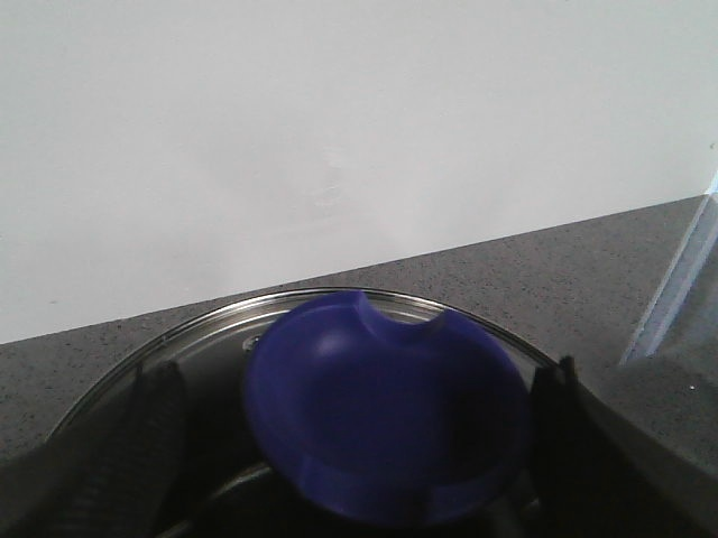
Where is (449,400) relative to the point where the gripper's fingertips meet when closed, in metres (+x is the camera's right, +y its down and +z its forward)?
(0.020, 0.001, 0.006)

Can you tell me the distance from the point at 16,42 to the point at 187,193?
122 millimetres

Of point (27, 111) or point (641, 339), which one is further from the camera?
point (641, 339)

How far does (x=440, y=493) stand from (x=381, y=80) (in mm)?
322

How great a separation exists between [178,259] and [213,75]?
13.0cm

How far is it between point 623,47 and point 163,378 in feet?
1.59

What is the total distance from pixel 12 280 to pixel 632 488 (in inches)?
14.24

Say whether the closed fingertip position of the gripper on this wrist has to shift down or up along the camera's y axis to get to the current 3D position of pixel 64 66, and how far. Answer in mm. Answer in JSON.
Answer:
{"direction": "up", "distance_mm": 127}

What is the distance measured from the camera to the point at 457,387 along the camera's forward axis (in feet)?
0.41

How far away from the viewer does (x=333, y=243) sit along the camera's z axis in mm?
440

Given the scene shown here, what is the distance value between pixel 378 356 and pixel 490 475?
0.04m

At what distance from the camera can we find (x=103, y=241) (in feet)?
1.16

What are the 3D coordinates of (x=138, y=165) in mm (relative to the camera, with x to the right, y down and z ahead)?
(-133, -49, 335)

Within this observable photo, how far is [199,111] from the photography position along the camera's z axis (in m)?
0.33

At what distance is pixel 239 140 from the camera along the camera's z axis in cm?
35.5

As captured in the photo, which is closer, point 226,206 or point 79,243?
point 79,243

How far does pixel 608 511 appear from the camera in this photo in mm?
88

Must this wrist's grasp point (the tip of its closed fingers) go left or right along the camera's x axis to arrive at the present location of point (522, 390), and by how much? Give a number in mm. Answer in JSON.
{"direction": "right", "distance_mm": 35}

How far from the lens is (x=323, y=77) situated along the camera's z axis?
359mm

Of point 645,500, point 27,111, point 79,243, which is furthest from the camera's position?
point 79,243

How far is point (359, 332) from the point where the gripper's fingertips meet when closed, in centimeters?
2.0

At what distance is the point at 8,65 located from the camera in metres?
0.28

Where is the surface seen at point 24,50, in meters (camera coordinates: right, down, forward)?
(-0.168, -0.098, 0.279)

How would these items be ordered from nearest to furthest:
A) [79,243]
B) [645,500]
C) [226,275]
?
[645,500]
[79,243]
[226,275]

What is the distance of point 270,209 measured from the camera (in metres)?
0.40

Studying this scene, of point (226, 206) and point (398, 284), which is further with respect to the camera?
point (398, 284)

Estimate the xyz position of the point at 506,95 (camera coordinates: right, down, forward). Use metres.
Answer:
(0.116, -0.119, 0.438)
